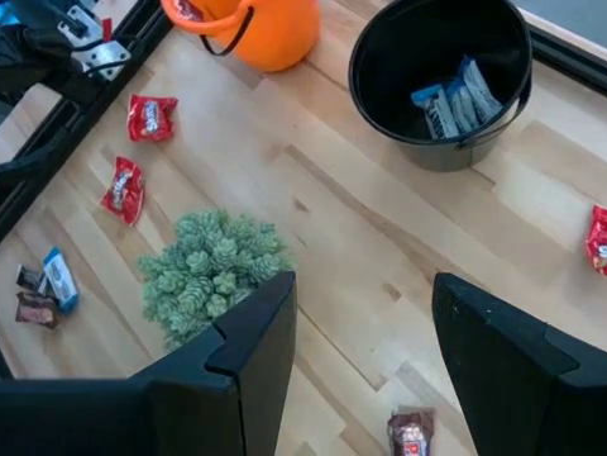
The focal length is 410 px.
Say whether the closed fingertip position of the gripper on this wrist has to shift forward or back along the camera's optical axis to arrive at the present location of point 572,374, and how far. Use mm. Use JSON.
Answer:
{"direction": "back", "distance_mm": 51}

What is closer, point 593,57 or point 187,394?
point 187,394

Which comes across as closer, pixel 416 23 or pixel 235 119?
pixel 416 23

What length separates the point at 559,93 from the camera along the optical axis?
0.384 meters

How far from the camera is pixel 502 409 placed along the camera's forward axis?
0.235ft

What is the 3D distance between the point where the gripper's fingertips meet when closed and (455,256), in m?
0.314

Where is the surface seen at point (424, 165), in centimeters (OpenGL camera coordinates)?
(12.3, 6.4, -40.9)

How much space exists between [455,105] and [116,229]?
0.465 m

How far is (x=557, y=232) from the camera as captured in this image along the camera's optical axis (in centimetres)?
36.0

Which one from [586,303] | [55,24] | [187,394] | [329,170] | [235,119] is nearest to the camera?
[187,394]

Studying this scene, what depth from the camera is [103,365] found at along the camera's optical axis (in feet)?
1.783

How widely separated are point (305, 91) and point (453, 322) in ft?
1.509

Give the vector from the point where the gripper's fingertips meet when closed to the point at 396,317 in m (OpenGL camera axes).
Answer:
(0.074, -0.071, -0.297)

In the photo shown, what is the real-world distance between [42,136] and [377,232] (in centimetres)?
56.2

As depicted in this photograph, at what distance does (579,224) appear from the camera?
1.158 ft

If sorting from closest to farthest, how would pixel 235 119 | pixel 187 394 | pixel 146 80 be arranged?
pixel 187 394 → pixel 235 119 → pixel 146 80

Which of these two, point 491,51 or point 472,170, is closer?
point 491,51

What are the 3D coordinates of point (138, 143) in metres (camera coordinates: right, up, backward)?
(-0.235, 0.121, -0.608)

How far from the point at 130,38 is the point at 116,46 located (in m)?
0.024

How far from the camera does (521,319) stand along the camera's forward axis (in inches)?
2.96

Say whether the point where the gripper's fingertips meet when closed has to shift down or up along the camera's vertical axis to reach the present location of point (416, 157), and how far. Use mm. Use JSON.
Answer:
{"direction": "up", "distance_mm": 85}

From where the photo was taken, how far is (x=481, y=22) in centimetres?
34.9

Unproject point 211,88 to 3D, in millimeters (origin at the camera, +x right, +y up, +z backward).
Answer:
(-124, 192, -574)

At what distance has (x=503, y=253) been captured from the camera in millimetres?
375

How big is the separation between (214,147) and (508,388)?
520 millimetres

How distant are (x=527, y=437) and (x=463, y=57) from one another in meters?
0.417

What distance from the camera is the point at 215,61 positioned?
583mm
